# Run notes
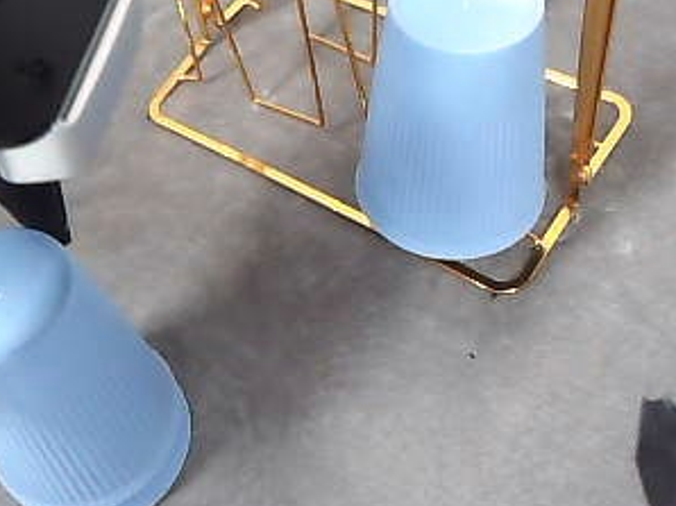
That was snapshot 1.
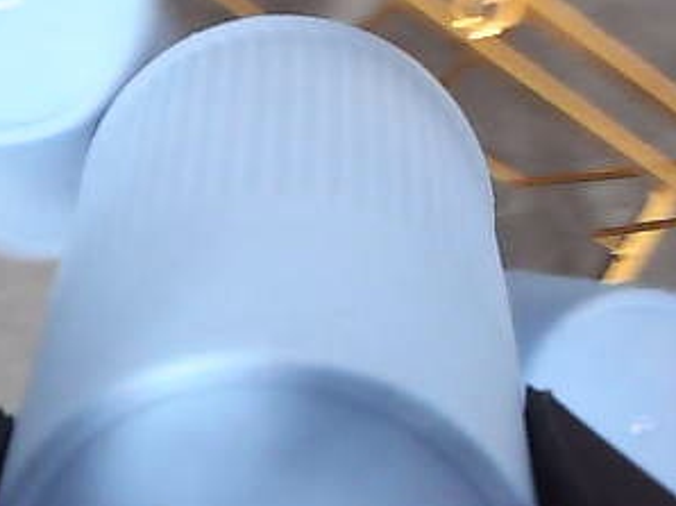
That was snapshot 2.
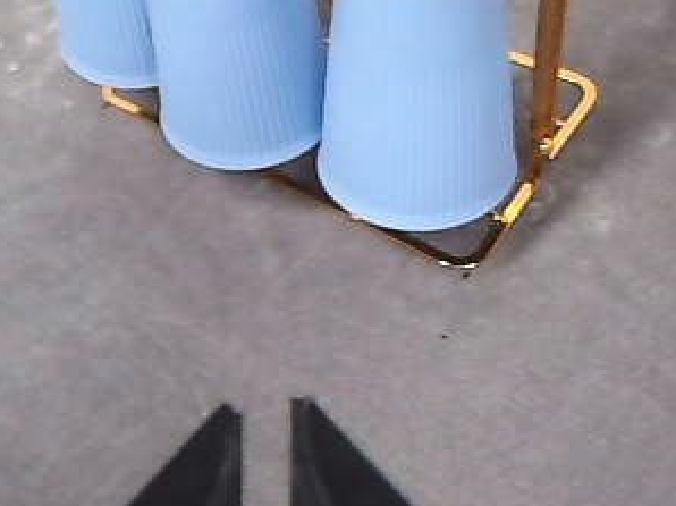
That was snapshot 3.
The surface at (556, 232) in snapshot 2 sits 365 mm from the camera.
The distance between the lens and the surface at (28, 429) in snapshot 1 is 369 mm.
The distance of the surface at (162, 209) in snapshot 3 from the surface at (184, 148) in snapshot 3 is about 68 mm.
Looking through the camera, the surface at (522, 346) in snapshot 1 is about 459 mm away.
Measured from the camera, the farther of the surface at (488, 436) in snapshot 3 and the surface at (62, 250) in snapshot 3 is the surface at (62, 250) in snapshot 3.
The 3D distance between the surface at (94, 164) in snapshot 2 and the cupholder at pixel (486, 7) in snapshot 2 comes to 78 mm.
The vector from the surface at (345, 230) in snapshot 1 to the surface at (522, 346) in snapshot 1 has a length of 102 mm.
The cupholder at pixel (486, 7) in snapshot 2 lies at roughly 179 mm from the camera.
